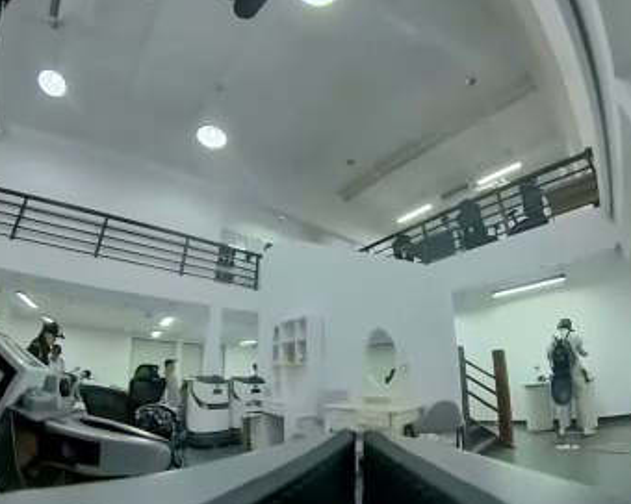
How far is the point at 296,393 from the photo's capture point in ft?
10.957

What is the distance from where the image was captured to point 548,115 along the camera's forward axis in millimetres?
4283

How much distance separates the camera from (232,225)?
258.92 inches

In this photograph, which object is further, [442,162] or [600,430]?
[442,162]

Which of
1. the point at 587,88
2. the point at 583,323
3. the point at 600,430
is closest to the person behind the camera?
the point at 587,88

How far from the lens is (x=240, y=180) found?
6927 mm

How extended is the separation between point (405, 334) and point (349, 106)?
439.1 cm

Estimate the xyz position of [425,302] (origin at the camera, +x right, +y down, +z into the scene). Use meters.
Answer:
(1.072, 0.481, 2.558)

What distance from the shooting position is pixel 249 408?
3592 millimetres

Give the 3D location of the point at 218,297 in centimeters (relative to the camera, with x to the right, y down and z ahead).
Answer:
(-189.0, 83.4, 533.2)

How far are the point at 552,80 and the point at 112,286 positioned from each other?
807.7 centimetres

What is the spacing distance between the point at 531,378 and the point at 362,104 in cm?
554.9

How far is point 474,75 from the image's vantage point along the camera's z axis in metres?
4.087

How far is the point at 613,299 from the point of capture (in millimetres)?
2587

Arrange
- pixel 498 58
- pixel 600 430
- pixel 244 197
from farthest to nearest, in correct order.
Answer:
1. pixel 244 197
2. pixel 498 58
3. pixel 600 430

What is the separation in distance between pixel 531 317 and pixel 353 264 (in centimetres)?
295.5

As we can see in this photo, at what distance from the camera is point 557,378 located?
103.78 inches

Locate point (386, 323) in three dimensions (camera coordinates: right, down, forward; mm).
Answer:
(744, 743, 2804)

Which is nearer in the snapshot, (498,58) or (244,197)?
(498,58)

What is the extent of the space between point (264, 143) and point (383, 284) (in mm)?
4391

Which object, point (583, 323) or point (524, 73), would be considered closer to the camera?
point (583, 323)

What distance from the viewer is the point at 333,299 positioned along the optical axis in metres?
3.623

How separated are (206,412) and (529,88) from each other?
7.621 metres
